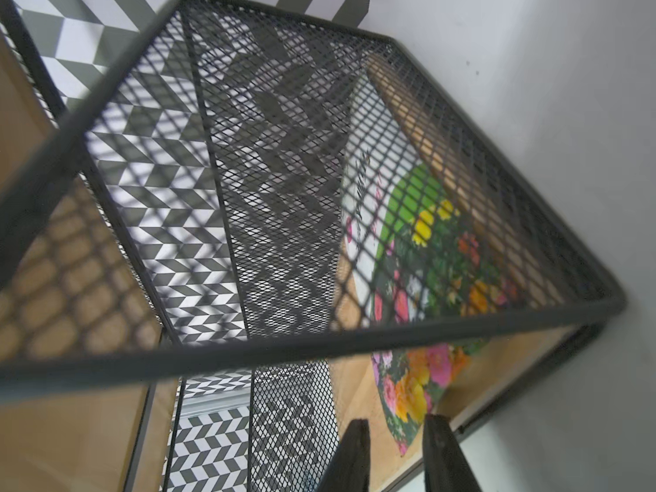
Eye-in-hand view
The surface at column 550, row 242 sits 2.3in from the camera.
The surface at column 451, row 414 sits 3.4in from the camera.
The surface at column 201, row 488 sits 25.4in from the camera.
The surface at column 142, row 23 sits 8.0in from the camera.
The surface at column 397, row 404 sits 4.1in from the camera.
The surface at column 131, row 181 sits 11.9in from the camera.
